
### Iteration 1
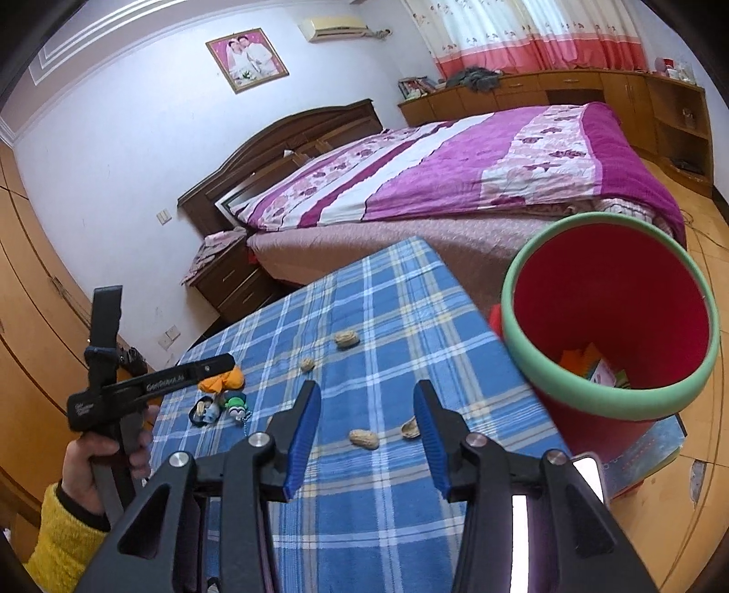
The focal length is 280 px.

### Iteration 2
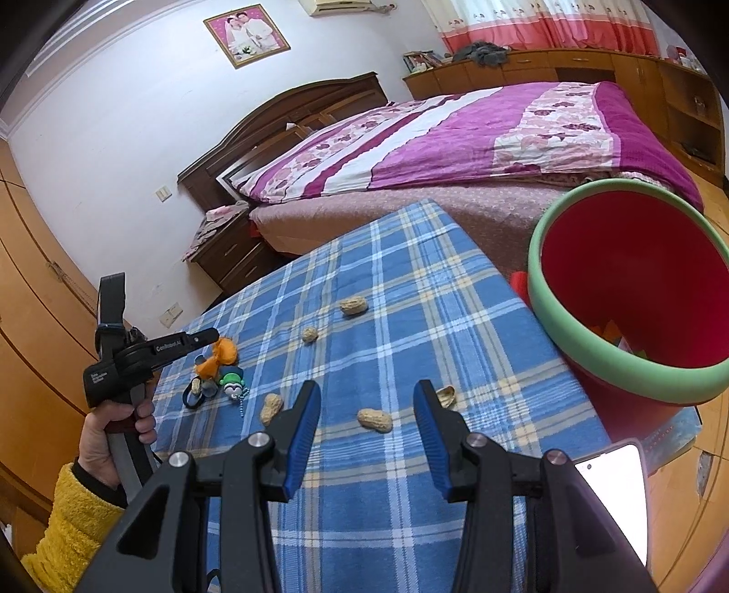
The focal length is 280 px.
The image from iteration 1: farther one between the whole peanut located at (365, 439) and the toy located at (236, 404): The toy
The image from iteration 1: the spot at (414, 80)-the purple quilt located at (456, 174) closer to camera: The purple quilt located at (456, 174)
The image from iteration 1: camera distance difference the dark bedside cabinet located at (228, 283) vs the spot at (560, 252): 1272 mm
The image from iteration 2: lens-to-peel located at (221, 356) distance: 317 mm
